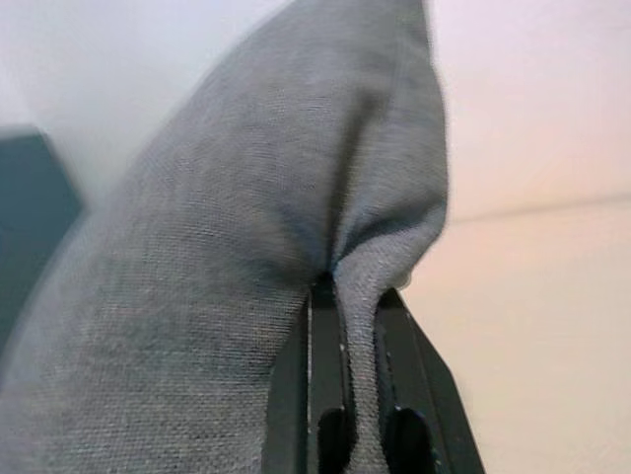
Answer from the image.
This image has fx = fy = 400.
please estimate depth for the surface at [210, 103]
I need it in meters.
0.119m
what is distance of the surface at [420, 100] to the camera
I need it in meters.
0.130m
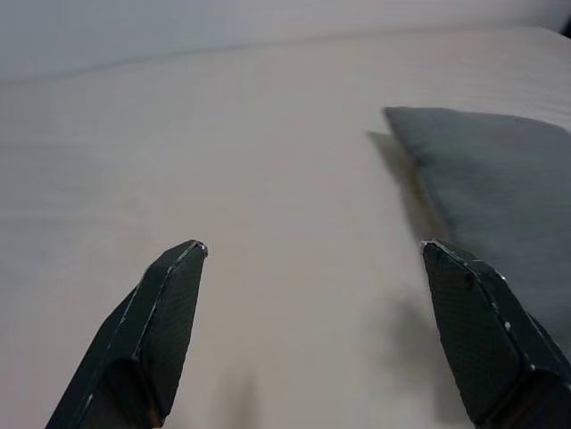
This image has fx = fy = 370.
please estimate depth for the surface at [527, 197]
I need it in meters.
0.362m
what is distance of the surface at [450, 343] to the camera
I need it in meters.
0.092m
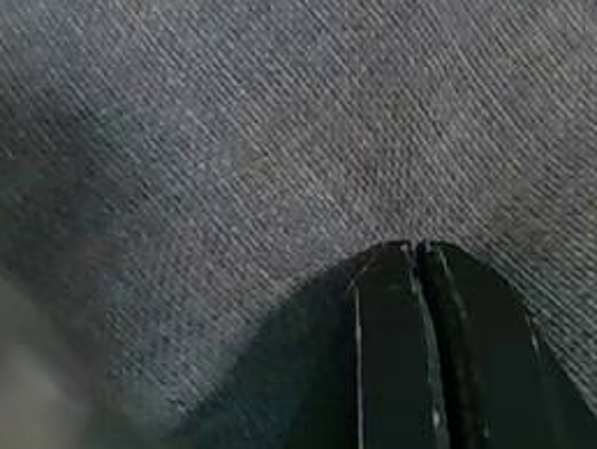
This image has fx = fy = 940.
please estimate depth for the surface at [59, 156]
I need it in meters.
0.103m
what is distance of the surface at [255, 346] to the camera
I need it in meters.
0.102m
